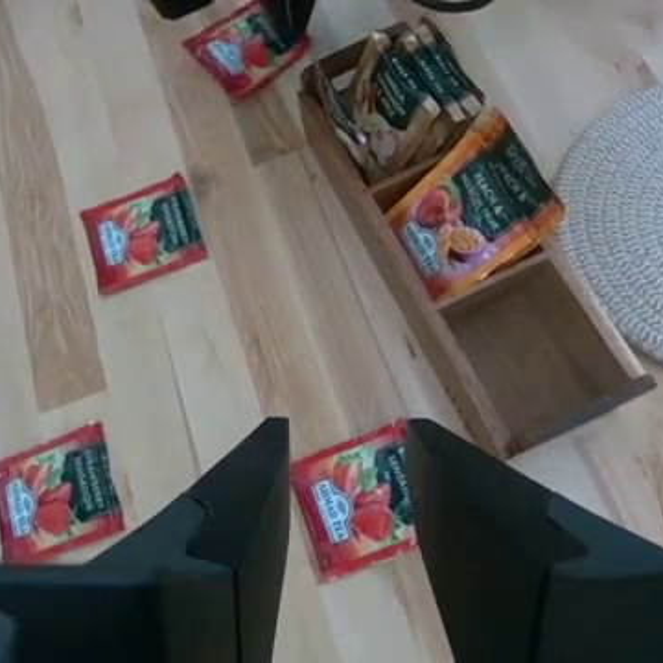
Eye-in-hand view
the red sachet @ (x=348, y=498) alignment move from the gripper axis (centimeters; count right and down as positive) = [2.1, 14.0]
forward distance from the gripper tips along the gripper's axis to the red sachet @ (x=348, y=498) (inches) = 6.9
